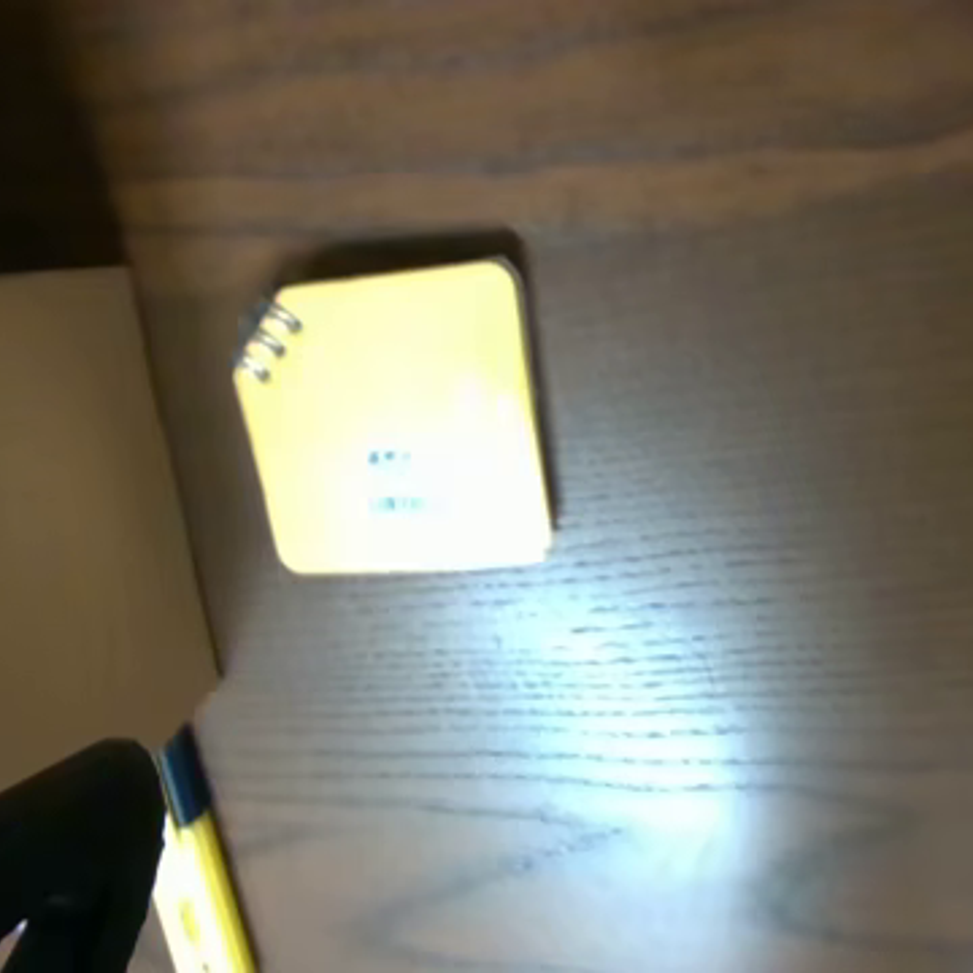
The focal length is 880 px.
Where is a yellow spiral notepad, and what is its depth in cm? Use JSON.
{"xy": [382, 366], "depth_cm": 22.6}
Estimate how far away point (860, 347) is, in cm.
22.1
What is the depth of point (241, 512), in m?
0.261
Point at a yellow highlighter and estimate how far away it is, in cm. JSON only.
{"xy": [195, 893], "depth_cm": 29.7}
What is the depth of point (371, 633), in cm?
26.8
